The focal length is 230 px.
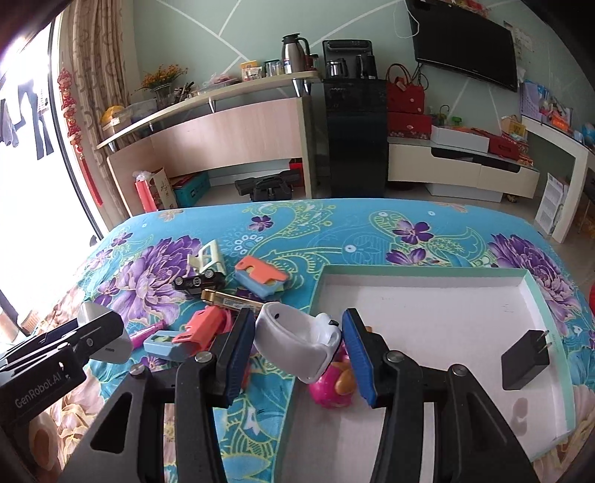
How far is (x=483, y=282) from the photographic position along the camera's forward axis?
0.717ft

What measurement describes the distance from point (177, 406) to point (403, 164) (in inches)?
54.94

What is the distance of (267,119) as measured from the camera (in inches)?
48.12

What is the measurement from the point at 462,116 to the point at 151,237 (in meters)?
1.936

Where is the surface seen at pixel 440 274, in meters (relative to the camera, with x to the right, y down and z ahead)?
(0.169, 0.023, 0.230)

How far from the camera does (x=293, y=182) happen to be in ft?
4.402

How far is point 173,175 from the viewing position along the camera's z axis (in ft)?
5.079

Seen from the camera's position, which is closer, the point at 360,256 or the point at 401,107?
the point at 360,256

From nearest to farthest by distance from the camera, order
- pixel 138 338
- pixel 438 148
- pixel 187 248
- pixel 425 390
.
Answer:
pixel 425 390 < pixel 138 338 < pixel 187 248 < pixel 438 148

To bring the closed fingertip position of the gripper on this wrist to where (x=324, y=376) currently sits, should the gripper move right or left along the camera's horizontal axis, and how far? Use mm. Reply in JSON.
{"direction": "right", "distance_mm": 19}

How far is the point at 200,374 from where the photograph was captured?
6.8 cm

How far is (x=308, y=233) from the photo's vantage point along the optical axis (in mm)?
352

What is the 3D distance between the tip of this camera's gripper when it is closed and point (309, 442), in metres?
0.116

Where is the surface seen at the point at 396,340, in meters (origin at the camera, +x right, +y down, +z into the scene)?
(0.100, 0.084, 0.201)

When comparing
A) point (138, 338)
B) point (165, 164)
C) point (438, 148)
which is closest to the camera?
point (138, 338)

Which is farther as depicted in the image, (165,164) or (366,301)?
(165,164)

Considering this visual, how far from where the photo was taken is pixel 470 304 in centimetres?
20.9

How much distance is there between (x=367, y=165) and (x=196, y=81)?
1383 millimetres

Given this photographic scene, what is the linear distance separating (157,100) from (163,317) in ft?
5.892

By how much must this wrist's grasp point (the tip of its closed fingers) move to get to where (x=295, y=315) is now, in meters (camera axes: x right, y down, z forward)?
(-0.002, 0.000, 0.004)

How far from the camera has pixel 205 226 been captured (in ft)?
1.362

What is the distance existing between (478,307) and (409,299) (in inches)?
3.68

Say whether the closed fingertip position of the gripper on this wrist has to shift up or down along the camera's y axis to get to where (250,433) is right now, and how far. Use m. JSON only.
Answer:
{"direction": "down", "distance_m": 0.116}

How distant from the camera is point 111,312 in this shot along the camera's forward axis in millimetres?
118

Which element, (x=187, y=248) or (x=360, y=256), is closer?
(x=360, y=256)

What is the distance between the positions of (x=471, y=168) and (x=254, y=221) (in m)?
1.411

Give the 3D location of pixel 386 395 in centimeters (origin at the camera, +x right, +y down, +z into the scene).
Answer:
(3.1, 4.8, 6.3)
